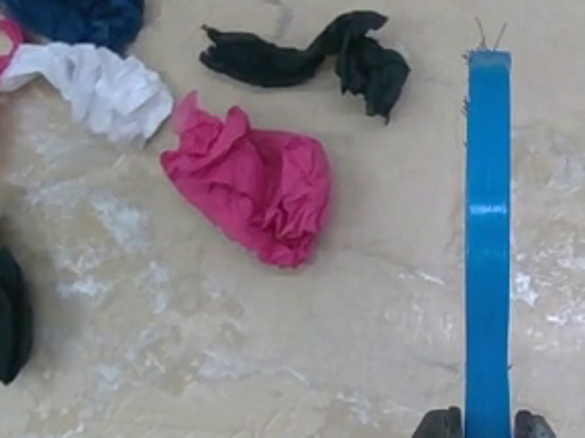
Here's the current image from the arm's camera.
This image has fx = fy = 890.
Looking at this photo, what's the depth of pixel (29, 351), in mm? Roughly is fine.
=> 393mm
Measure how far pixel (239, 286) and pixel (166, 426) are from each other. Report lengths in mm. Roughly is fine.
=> 65mm
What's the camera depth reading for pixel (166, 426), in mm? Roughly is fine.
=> 375mm
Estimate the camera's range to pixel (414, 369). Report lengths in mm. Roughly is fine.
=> 359mm
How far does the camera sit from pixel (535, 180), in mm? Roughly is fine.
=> 365mm
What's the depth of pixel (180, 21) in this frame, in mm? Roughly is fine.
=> 412mm
